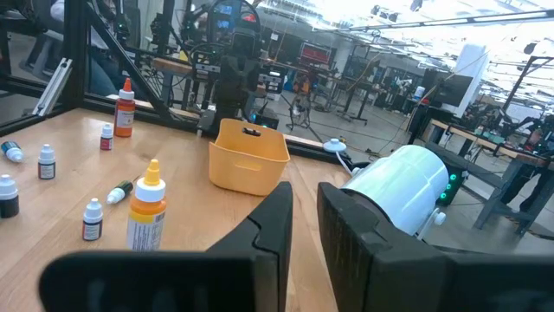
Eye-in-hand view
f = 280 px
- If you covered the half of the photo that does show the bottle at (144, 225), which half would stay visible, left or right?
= right
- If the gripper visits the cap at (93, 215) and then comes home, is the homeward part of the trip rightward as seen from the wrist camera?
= yes
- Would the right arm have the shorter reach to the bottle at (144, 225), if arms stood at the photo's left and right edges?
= no
